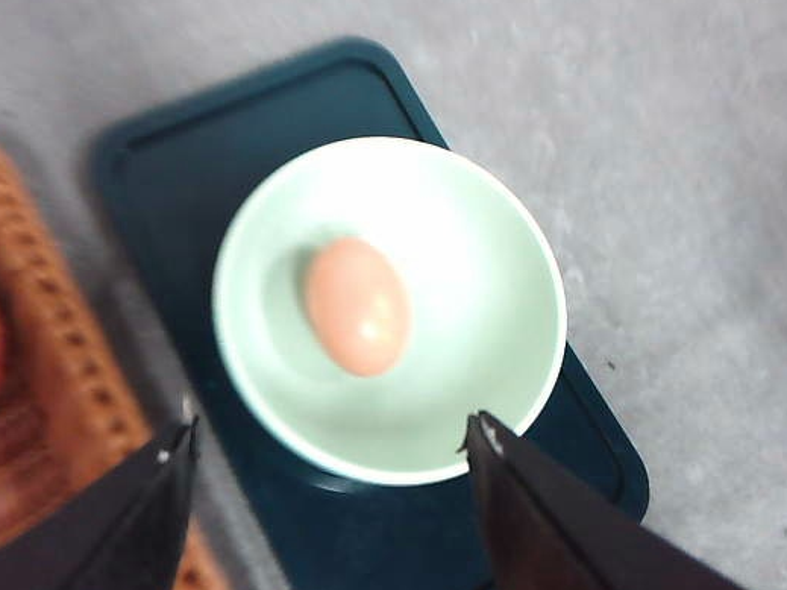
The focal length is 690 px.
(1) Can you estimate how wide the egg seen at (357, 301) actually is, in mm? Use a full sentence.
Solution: To fit around the egg seen at (357, 301), the fingers should spread 47mm.
